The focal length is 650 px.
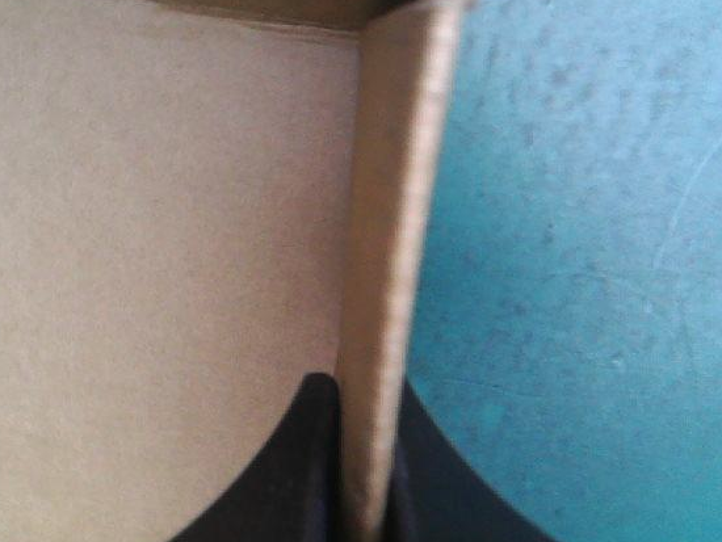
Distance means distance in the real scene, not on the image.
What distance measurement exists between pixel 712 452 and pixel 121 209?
169 millimetres

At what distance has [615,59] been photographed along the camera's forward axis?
0.153 m

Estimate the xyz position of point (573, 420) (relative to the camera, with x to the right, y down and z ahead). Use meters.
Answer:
(0.057, 0.040, 0.178)

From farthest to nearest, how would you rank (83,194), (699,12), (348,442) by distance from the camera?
(83,194)
(699,12)
(348,442)

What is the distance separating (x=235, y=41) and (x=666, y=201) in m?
0.112

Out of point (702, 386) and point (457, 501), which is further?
point (702, 386)

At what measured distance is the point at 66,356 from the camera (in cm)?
18.9

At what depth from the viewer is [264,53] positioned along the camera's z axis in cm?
15.8

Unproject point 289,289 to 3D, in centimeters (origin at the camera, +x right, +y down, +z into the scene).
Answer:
(-1.9, 0.5, 17.5)

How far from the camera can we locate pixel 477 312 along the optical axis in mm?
174

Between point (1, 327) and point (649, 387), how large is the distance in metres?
0.181

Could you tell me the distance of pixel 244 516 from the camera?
7.5 cm

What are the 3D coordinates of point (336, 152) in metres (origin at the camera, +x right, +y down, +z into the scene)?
(-0.006, -0.030, 0.163)

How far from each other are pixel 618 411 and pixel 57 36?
0.575 ft

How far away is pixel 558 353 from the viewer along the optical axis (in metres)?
0.174

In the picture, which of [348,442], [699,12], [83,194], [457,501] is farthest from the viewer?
[83,194]

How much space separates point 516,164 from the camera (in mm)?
162

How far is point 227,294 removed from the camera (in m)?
0.178

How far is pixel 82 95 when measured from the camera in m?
0.166

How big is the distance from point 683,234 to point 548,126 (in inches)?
1.67

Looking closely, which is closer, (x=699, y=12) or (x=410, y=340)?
(x=699, y=12)

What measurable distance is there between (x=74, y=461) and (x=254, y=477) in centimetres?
14.0

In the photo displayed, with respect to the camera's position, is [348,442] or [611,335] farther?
[611,335]
